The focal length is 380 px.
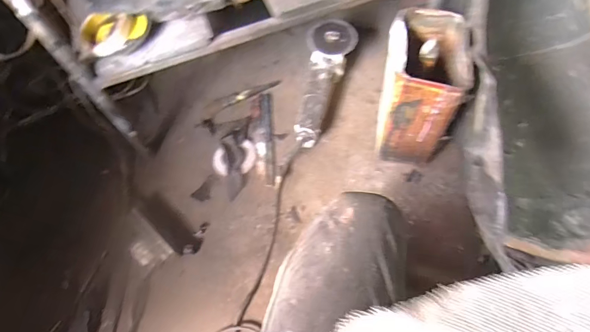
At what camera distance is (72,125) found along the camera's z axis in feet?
3.025

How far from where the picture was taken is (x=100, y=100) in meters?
0.649

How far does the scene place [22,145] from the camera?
0.854 meters

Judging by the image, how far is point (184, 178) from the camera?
792 mm

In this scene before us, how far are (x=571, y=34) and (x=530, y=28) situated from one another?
3.26 inches

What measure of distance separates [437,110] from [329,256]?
1.058 feet

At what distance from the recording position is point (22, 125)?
0.860 m

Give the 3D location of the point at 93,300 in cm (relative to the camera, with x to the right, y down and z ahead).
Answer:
(-36.8, 24.6, 68.6)

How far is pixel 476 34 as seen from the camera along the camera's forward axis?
59.9cm

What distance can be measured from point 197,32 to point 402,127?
0.388m

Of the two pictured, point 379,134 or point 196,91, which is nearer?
point 379,134

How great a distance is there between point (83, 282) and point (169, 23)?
49.7 centimetres

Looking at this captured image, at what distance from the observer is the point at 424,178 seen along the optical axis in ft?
2.502

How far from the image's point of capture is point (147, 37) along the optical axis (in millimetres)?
609

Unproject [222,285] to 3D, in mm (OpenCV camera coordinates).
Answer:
(-131, 218, 686)

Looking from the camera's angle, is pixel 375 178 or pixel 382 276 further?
pixel 375 178

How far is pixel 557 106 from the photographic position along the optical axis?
0.786 meters

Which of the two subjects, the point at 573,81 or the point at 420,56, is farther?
the point at 573,81

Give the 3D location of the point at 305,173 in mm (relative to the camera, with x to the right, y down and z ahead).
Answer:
(22, 15, 785)

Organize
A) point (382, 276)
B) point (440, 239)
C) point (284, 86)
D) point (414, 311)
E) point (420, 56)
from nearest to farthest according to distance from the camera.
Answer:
point (414, 311), point (382, 276), point (420, 56), point (440, 239), point (284, 86)

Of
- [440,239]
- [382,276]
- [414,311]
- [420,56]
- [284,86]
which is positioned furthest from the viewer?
[284,86]

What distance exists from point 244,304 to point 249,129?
0.367 meters

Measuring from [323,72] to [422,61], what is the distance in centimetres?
23.2
